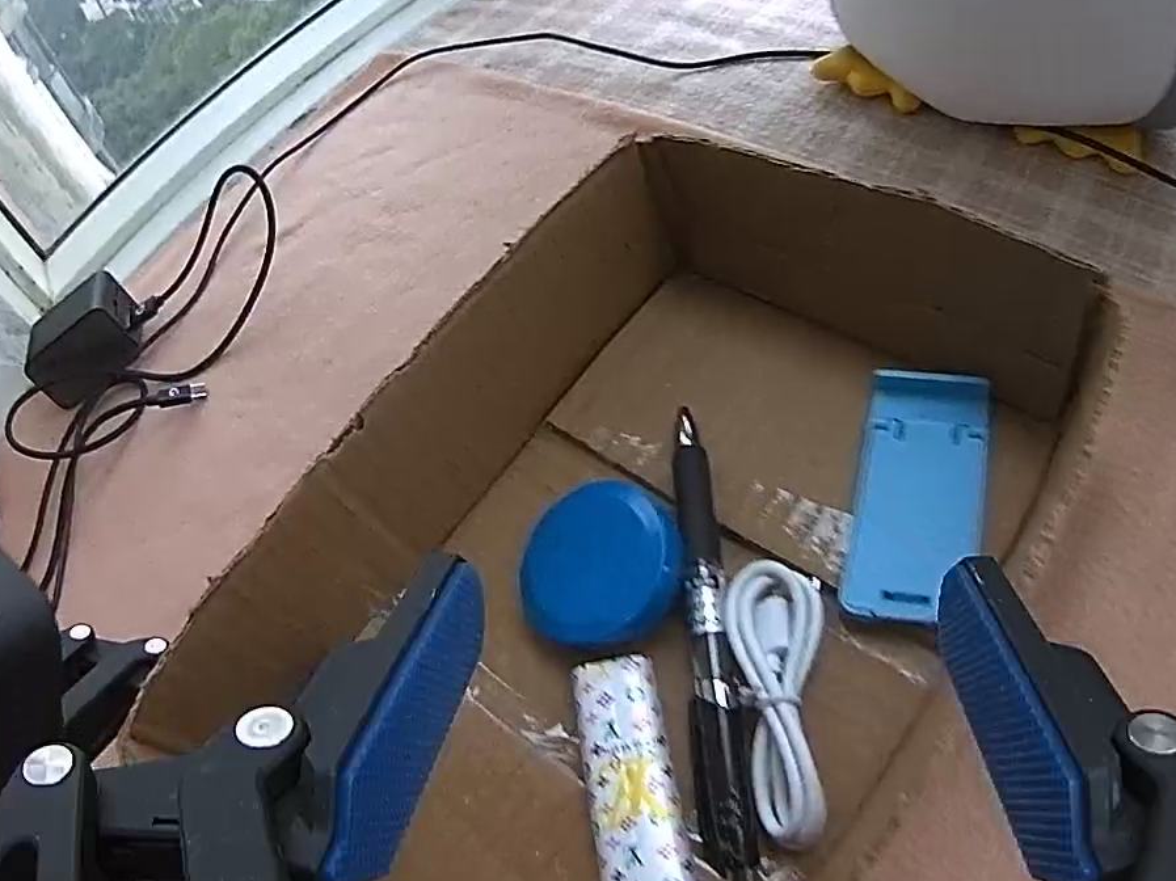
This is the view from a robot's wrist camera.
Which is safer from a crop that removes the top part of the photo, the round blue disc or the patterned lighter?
the patterned lighter

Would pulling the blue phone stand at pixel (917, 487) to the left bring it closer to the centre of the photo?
yes

